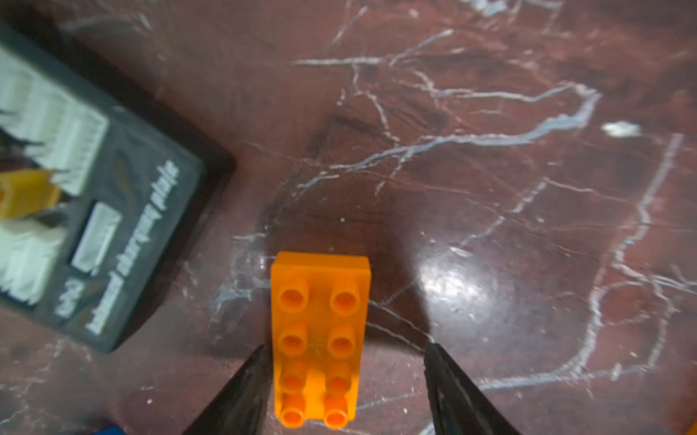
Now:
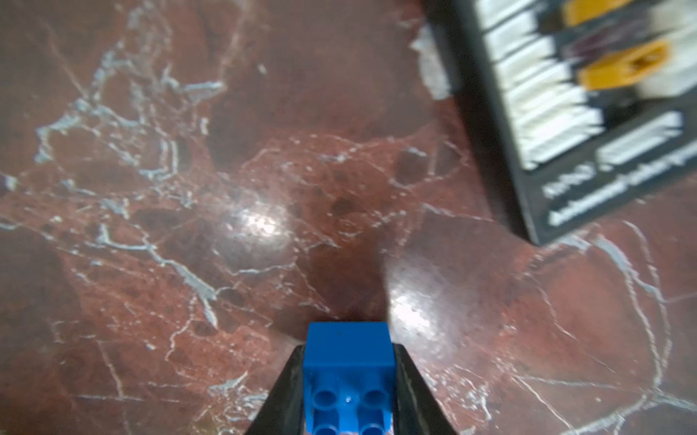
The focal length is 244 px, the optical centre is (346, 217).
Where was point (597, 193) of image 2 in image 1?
[107, 294]
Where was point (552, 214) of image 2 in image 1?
[90, 327]
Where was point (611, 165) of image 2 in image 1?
[96, 269]
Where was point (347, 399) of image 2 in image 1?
moved
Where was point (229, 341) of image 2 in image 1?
out of view
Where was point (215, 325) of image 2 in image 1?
out of view
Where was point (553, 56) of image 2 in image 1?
out of view
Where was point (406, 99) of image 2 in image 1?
out of view
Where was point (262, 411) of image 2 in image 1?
on the gripper
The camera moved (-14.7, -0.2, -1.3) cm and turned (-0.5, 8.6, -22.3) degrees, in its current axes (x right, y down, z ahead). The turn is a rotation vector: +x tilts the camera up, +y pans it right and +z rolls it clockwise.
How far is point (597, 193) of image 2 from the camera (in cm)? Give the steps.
Match in image 1: (107, 294)
Lens distortion: small
Corrected for the turn = (107, 294) rotated by (0.5, -8.6, 22.3) degrees = (9, 184)
Disparity in x = 9 - 597 = -588 px
Pixels from centre = 9 - 346 = -337 px
Depth = (focal length * move right - pixels from centre * move ahead) / disparity = (244 * (-14.7) - (-337) * (-1.3)) / (-588) = (-3586.8 - 438.1) / (-588) = -4024.9 / (-588) = 6.8 cm
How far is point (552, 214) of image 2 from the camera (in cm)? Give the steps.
Match in image 1: (90, 327)
Lens distortion: small
Corrected for the turn = (90, 327) rotated by (0.5, -8.6, 22.3) degrees = (-31, 212)
Disparity in x = -31 - 552 = -583 px
Pixels from centre = -31 - 346 = -377 px
Depth = (focal length * move right - pixels from centre * move ahead) / disparity = (244 * (-14.7) - (-377) * (-1.3)) / (-583) = (-3586.8 - 490.1) / (-583) = -4076.9 / (-583) = 7.0 cm
